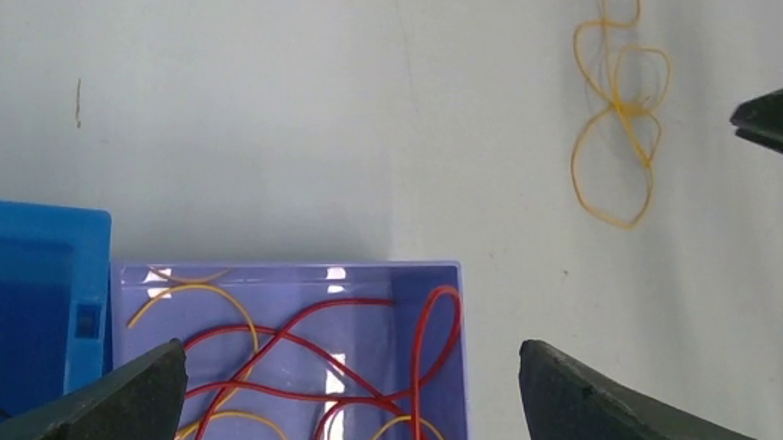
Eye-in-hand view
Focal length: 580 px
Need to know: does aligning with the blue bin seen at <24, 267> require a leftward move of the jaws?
Yes
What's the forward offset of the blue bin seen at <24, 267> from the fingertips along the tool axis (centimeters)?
7.0
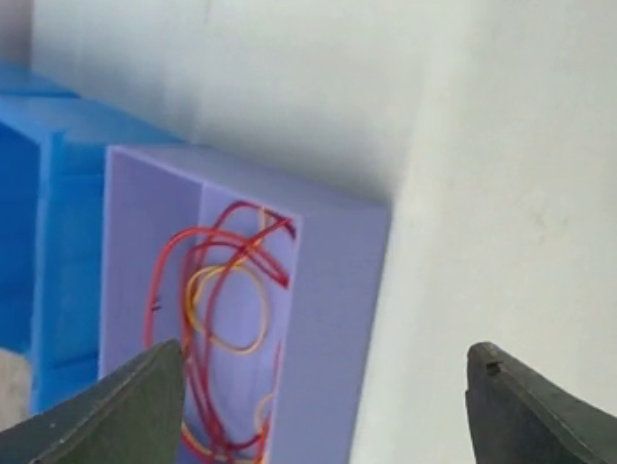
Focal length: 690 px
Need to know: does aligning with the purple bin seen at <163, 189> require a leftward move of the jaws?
Yes
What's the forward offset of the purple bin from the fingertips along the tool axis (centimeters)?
25.3
